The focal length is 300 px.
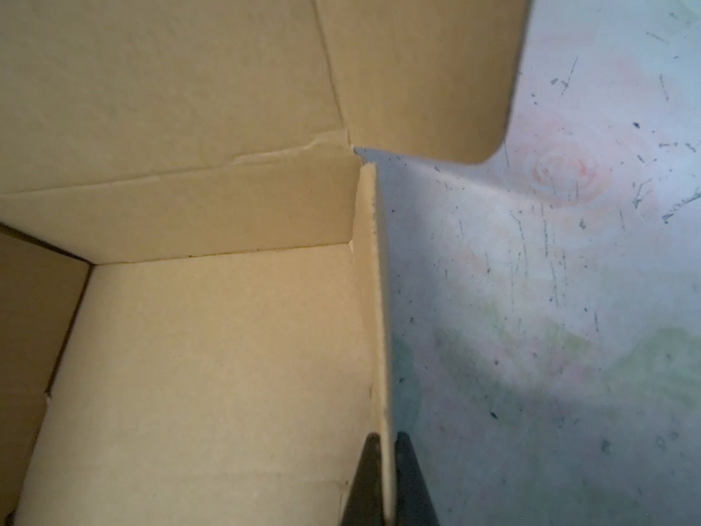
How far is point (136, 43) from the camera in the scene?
75 mm

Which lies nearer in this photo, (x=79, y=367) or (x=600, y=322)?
(x=600, y=322)

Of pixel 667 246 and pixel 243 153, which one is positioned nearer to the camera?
pixel 243 153

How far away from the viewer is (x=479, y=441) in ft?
0.362

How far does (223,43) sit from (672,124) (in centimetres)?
21.3

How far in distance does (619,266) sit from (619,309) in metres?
0.019

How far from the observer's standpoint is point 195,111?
87mm

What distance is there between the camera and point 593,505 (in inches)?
3.83

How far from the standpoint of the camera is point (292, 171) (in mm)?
103

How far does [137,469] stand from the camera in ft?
0.420

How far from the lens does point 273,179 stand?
0.107 metres

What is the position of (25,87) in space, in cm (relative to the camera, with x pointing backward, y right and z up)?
(-8.7, -7.9, 4.0)

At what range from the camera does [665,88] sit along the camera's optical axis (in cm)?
15.4

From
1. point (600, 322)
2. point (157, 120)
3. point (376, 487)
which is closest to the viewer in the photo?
point (376, 487)

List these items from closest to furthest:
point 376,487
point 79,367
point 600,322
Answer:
point 376,487 → point 600,322 → point 79,367

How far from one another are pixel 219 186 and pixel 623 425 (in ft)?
0.561

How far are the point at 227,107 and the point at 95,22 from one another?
0.087 ft

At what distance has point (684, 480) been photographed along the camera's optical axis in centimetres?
9.5

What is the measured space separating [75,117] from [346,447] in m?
0.127

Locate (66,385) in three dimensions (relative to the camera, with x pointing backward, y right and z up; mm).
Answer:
(-146, -122, -50)

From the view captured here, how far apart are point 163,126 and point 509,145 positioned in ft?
0.498

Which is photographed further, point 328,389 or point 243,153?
point 328,389

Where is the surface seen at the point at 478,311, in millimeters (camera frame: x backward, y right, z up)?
(-128, 57, -20)
